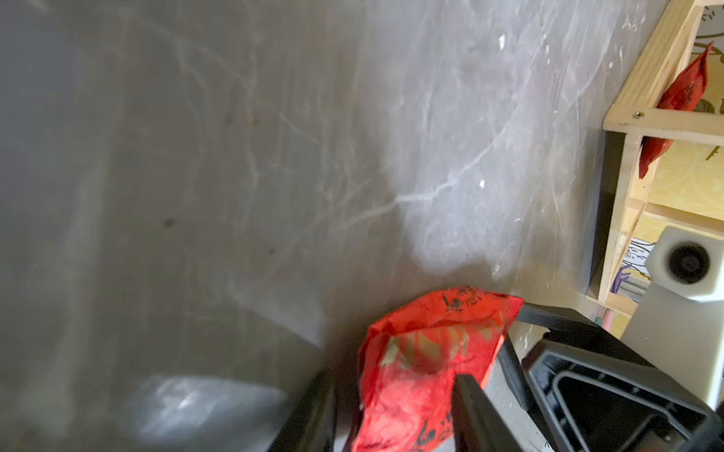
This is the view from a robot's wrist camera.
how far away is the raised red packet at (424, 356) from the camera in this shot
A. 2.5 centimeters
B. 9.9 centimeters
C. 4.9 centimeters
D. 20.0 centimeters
B. 9.9 centimeters
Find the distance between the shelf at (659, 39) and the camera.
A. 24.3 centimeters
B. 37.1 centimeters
A. 24.3 centimeters
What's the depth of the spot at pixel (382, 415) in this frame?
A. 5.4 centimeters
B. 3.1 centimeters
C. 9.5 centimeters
C. 9.5 centimeters
